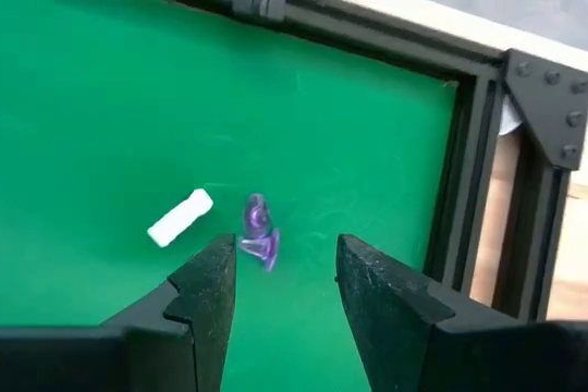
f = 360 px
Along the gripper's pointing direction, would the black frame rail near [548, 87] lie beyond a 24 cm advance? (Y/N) N
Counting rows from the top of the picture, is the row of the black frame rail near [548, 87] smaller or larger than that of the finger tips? Smaller
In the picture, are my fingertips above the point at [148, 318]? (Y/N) Y
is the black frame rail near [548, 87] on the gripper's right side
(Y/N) Y
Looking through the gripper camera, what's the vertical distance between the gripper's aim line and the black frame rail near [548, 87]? Up 4.2 cm
